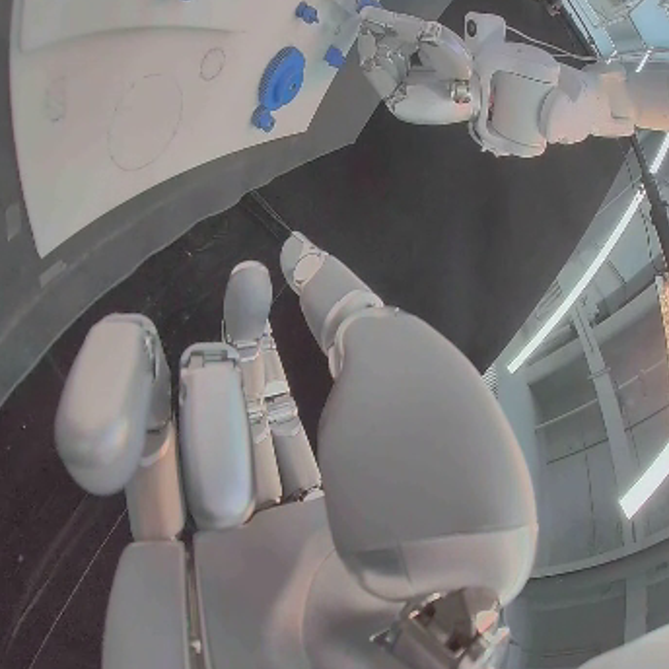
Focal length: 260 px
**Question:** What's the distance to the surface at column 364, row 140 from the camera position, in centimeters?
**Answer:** 87.3 centimeters.

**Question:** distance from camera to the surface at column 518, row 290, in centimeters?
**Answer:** 105.0 centimeters.

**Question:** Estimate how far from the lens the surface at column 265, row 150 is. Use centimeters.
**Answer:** 33.6 centimeters.

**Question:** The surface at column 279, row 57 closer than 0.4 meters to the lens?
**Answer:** Yep.

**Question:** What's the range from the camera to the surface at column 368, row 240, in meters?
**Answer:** 1.008 meters.

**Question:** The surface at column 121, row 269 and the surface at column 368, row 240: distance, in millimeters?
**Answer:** 906 millimeters.

